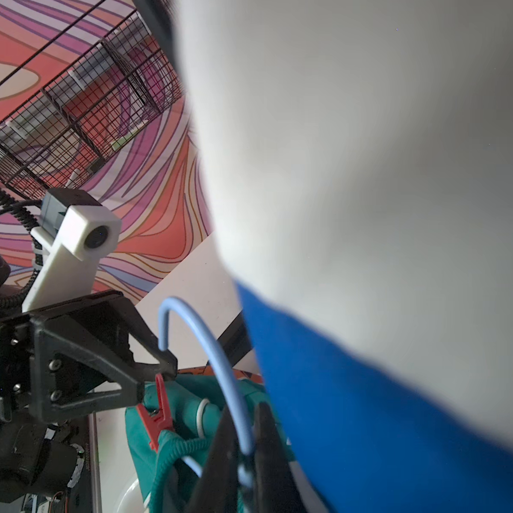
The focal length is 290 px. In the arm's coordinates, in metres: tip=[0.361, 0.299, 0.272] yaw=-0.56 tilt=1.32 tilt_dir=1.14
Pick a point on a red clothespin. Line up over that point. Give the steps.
Red clothespin: at (157, 423)
Going straight down, the gripper lands at: (251, 420)
Offset right in the image ≈ -0.101 m
Offset up in the image ≈ 0.033 m
Image right, in the arm's axes = (cos(yaw), sin(yaw)) = (cos(-0.56), sin(-0.56)) = (0.847, -0.531)
Image up, in the arm's axes = (-sin(yaw), cos(yaw)) = (0.531, 0.847)
Move = offset right × image right + offset up × image up = -0.101 × (0.847, -0.531) + 0.033 × (0.531, 0.847) = (-0.068, 0.082) m
Goal = tip + move = (0.361, 0.299) + (-0.068, 0.082) = (0.293, 0.381) m
Distance to move = √((-0.068)² + 0.082²) = 0.107 m
Lined up to begin with (within 0.02 m)? 0.107 ≥ 0.02, so no
